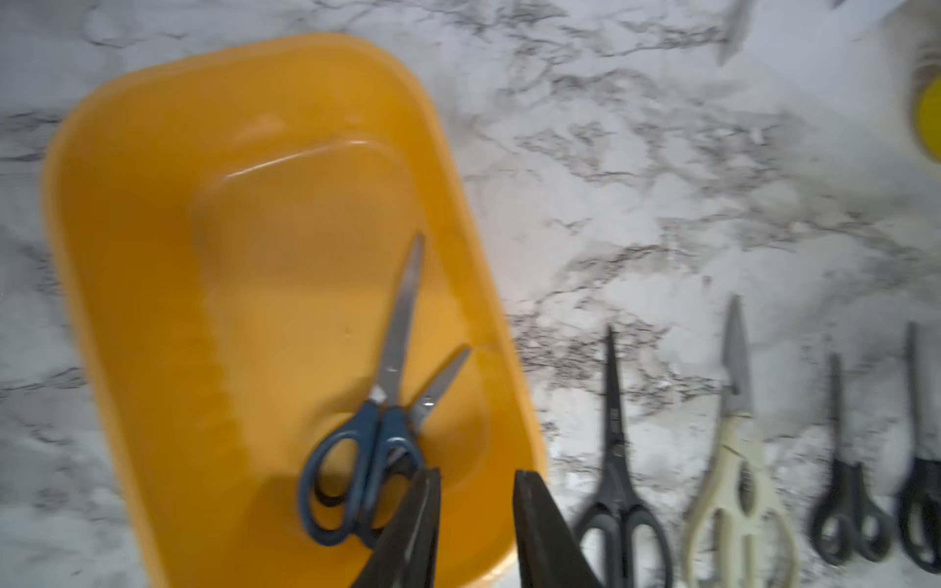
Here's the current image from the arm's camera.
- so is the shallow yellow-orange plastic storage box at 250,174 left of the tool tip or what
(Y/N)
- Y.
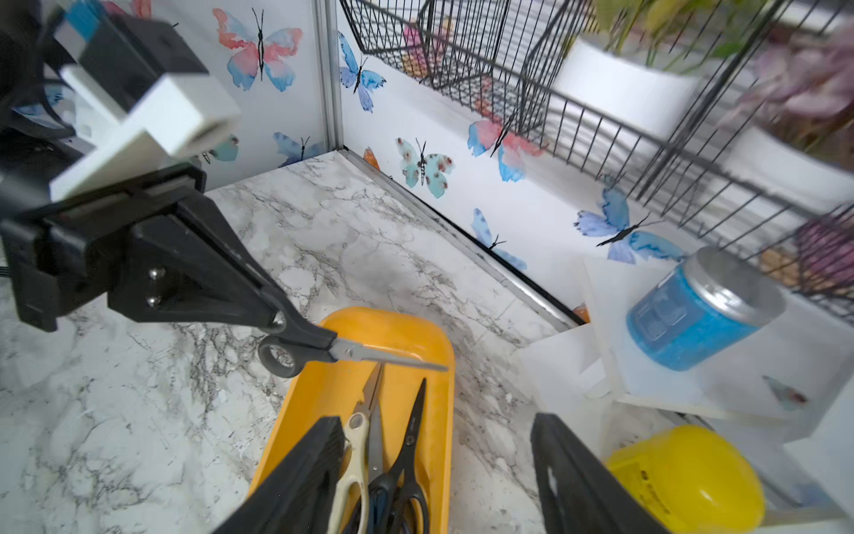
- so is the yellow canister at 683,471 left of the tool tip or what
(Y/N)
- N.
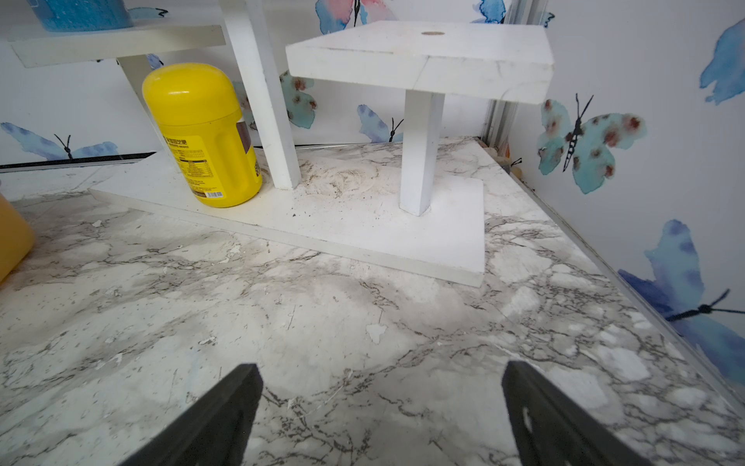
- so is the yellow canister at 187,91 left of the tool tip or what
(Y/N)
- Y.
